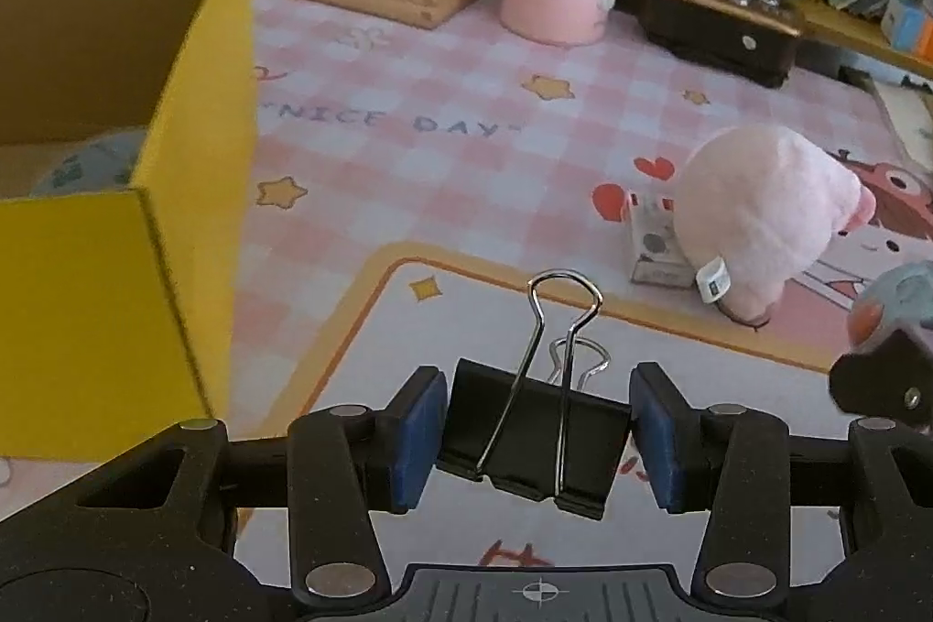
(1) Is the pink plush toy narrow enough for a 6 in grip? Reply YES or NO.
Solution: YES
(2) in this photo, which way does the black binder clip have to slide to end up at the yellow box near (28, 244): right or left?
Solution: left
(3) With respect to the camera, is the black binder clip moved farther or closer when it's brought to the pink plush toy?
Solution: farther
